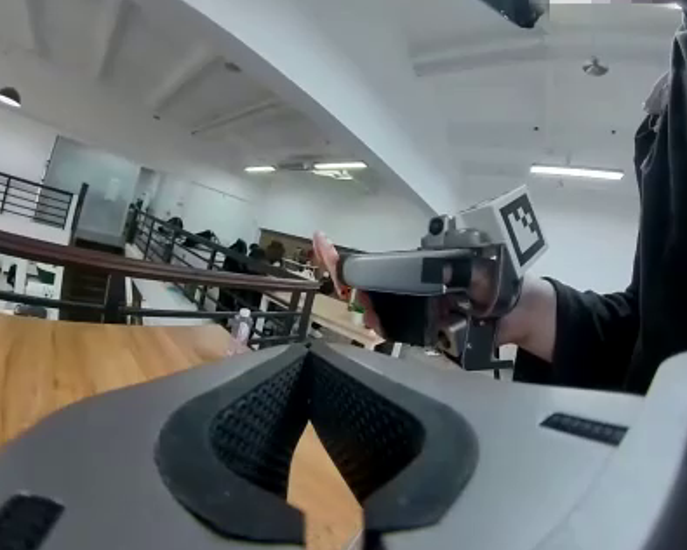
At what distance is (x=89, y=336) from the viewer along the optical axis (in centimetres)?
54.9

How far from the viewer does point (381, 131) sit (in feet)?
5.92

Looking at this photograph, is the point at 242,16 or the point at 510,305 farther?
the point at 242,16

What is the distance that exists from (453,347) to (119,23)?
11.092 ft

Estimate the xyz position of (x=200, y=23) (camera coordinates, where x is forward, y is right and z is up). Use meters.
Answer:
(0.653, -0.559, 0.985)

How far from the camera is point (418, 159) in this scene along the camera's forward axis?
94.30 inches

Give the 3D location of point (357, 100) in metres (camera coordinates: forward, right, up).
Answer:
(1.502, 0.117, 1.148)

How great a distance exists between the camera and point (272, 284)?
3.946 ft

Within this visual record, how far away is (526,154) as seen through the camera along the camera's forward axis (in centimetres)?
268.3

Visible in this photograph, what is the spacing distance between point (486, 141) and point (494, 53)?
1426 millimetres

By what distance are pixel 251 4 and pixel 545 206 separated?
152.44 inches

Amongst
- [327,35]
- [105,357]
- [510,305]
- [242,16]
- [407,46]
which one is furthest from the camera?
[407,46]

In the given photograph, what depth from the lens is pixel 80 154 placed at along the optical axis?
2476 mm

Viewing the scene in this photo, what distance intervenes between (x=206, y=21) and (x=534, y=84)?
2.47 meters

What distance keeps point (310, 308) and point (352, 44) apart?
1.72 metres

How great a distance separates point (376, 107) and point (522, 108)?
1551mm

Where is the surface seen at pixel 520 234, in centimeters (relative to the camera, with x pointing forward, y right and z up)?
(21.6, 16.0, 3.1)

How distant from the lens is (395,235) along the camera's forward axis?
3.94 m

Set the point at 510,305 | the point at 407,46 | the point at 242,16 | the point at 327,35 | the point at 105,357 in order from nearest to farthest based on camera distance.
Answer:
the point at 510,305
the point at 105,357
the point at 242,16
the point at 327,35
the point at 407,46

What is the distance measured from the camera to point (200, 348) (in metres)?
0.78

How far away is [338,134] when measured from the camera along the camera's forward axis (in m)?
1.61

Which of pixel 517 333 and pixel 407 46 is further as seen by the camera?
pixel 407 46
